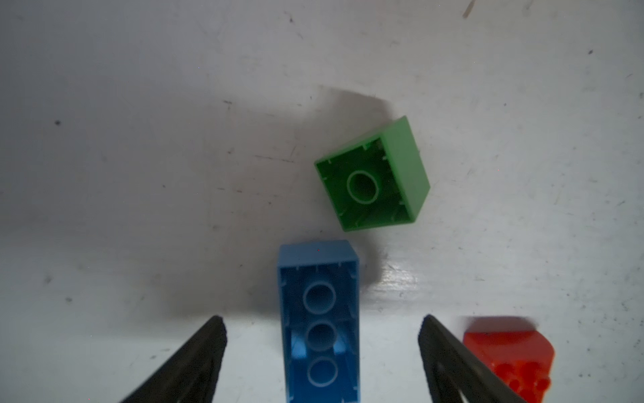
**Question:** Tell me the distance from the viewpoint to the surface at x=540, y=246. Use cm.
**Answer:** 12

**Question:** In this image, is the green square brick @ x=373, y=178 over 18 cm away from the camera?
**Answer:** no

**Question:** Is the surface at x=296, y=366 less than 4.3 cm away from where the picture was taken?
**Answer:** no

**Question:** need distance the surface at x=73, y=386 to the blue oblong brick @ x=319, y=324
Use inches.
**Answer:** 5

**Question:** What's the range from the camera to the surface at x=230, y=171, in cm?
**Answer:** 10

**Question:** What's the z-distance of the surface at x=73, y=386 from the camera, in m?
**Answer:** 0.11

